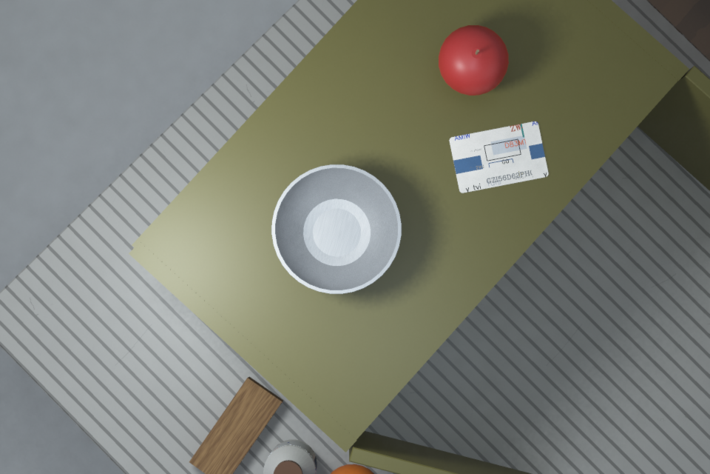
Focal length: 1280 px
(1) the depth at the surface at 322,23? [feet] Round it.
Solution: 5 ft.
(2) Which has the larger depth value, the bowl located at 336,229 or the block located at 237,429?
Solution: The block.
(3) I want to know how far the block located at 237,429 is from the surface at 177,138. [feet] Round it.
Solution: 1 ft.
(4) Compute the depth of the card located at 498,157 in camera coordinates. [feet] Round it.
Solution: 4 ft.
